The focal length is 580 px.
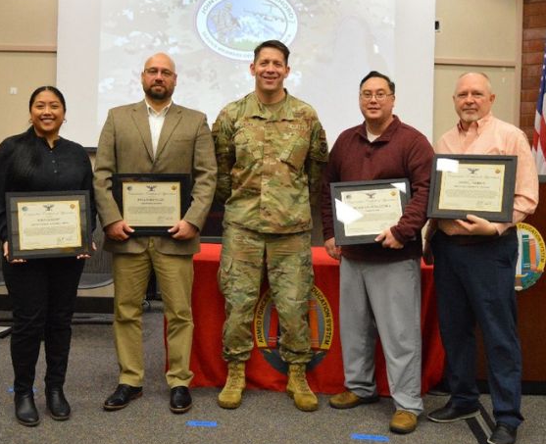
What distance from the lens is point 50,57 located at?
15.5ft

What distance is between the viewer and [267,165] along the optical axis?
8.83ft

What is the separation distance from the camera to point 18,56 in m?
4.76

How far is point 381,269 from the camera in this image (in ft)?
8.39

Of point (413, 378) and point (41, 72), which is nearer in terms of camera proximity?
point (413, 378)

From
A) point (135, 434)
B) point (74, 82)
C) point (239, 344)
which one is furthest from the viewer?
point (74, 82)

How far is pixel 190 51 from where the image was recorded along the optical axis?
465 cm

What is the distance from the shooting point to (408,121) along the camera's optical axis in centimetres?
470

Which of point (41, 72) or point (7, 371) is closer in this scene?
point (7, 371)

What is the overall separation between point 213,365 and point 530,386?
5.34 feet

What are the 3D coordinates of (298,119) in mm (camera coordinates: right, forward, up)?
(119, 2740, 483)

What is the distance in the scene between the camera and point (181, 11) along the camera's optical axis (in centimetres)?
464

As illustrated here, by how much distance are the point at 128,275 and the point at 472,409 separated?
65.9 inches

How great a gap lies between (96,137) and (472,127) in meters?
3.17

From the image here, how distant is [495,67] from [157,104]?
325 centimetres

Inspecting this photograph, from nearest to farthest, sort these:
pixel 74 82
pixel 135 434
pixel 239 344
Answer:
pixel 135 434
pixel 239 344
pixel 74 82

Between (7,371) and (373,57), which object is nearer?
(7,371)

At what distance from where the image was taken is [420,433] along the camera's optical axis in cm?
246

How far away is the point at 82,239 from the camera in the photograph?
2.43 meters

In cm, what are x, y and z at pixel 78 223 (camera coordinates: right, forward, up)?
(-81, 242, -1)

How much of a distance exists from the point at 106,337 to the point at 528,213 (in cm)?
292

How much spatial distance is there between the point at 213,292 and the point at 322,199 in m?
0.75

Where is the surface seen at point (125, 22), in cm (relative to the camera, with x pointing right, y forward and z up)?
(-117, 463, 159)
